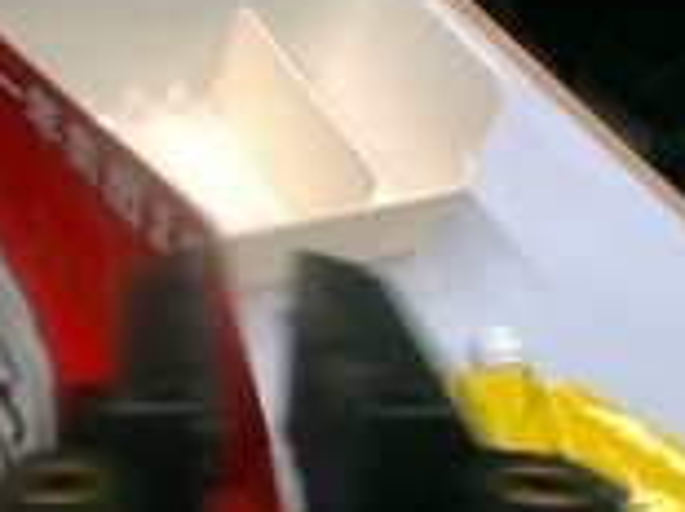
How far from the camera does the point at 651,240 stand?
546mm

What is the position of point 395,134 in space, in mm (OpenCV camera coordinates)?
(24, -60, 490)

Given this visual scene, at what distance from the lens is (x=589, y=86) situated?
5.692 ft

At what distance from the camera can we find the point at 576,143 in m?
0.594

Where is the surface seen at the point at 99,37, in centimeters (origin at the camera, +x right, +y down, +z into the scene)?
(-11.3, -10.2, 43.6)

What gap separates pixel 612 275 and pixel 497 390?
0.442 ft

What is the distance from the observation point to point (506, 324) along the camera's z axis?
18.23 inches

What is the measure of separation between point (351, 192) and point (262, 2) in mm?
119

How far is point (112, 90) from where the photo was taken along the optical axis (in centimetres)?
46.3

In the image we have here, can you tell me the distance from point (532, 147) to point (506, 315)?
144 millimetres

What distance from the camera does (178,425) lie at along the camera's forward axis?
0.071 m

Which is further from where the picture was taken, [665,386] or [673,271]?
[673,271]

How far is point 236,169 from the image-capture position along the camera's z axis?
18.81 inches

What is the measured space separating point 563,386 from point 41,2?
0.277 meters

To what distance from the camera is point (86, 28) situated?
1.409 ft

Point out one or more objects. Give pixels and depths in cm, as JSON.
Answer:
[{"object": "white divided tray", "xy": [360, 94], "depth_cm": 50.7}]
